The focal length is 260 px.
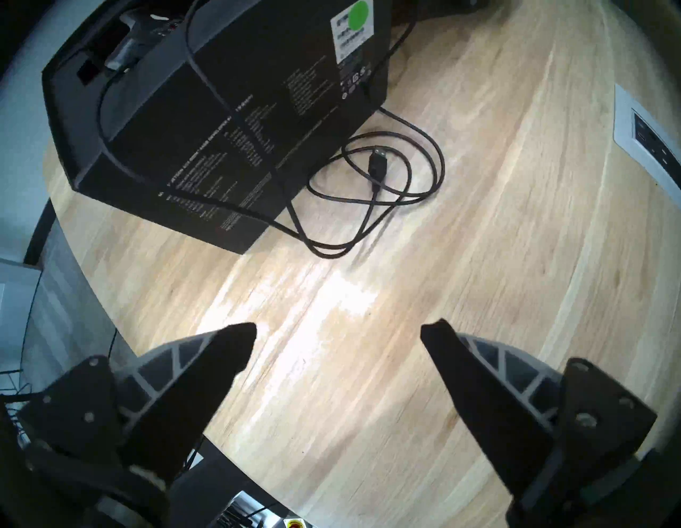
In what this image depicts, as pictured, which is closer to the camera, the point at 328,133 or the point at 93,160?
the point at 93,160

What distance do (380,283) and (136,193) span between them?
0.577 ft

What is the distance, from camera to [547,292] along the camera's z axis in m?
0.196

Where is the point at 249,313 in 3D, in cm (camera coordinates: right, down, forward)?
(-7.8, 5.0, 22.6)

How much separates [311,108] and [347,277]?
132 millimetres

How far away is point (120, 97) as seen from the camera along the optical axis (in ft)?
0.324

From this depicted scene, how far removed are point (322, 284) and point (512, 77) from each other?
29.6 cm

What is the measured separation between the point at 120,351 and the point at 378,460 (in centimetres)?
138.3

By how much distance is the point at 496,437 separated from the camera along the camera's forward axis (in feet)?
0.204

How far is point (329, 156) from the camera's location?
0.779 feet

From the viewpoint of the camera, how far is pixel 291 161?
0.195m

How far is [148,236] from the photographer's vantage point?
0.837 ft

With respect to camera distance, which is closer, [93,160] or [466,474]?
[93,160]

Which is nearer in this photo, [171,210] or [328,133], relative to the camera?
[171,210]

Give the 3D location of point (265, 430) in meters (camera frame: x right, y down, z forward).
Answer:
(-0.062, 0.150, 0.206)

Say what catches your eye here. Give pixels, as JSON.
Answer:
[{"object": "cable", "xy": [378, 167]}]

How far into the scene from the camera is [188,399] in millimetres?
65

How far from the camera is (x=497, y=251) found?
0.682 feet
